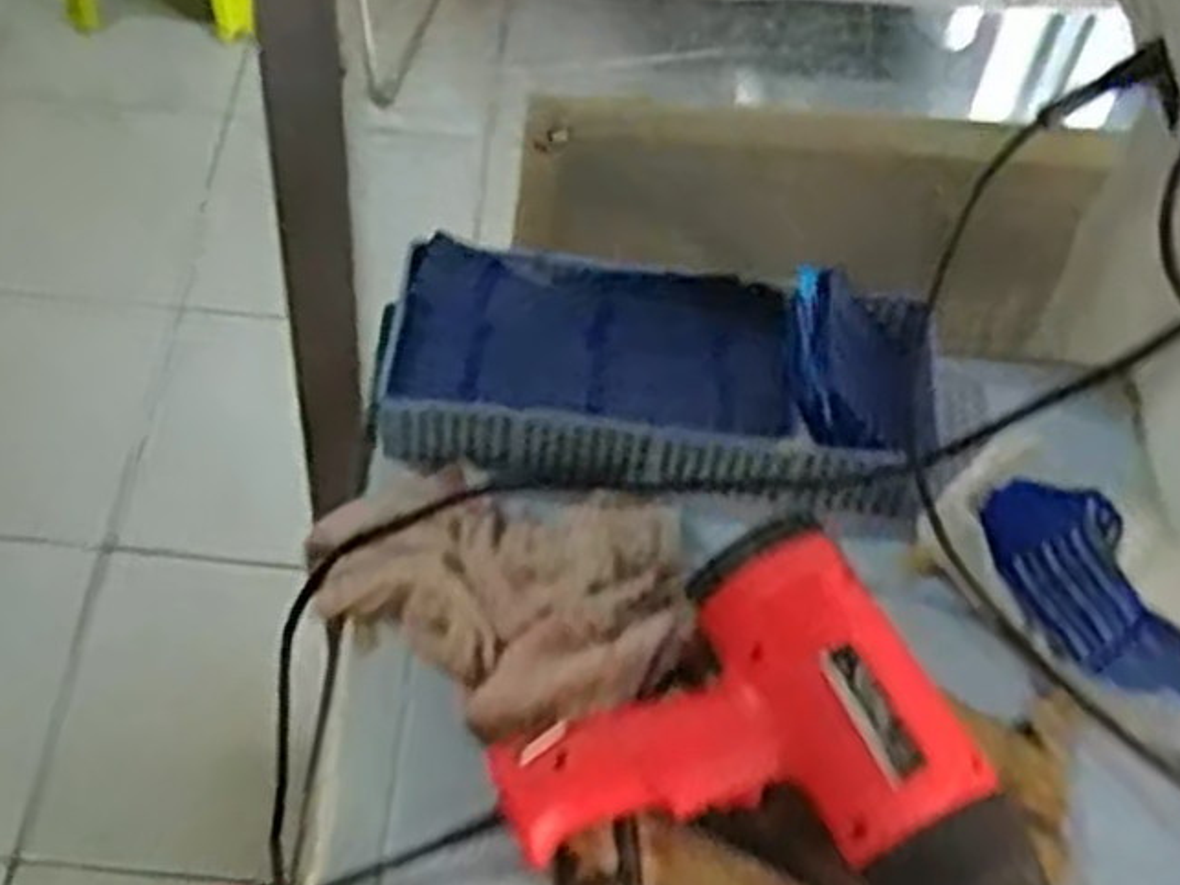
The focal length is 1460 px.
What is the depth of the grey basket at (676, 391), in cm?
78.1
